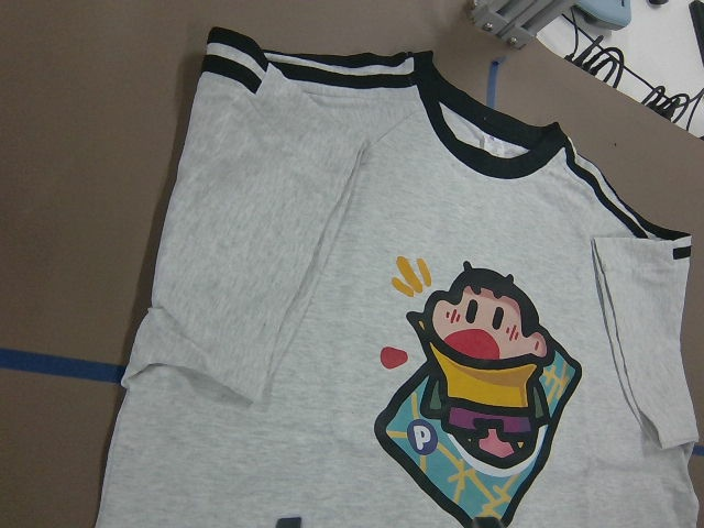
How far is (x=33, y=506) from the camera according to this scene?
0.256 metres

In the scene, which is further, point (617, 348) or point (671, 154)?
point (671, 154)

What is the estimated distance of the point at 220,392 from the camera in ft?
1.019

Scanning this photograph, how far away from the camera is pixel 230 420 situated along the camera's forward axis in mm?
310

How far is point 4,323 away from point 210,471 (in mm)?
137

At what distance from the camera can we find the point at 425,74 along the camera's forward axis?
44.7cm

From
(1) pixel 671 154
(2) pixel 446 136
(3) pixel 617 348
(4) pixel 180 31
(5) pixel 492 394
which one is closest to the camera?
(4) pixel 180 31

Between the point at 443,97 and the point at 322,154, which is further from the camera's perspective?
the point at 443,97

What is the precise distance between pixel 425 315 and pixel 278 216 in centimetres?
13.7

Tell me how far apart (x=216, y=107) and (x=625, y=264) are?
17.11 inches

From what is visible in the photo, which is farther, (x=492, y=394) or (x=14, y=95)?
(x=492, y=394)

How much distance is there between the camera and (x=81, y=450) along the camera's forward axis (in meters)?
0.271

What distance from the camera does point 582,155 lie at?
54.7 cm

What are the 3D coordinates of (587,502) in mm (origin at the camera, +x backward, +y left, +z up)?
(-436, -201, -201)

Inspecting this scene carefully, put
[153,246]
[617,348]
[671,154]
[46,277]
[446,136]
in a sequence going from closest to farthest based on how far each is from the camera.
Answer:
[46,277]
[153,246]
[446,136]
[617,348]
[671,154]

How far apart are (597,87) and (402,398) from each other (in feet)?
1.471

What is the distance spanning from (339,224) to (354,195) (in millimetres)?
29

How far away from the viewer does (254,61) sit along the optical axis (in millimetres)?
348

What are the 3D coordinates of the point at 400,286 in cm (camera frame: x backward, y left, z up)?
(-39.3, -3.7, -1.5)

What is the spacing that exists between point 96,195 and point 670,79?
0.960 meters

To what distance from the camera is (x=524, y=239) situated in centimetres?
47.1

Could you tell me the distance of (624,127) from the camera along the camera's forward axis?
59.8 centimetres

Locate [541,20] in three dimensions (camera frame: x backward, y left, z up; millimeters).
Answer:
(-487, -180, 235)
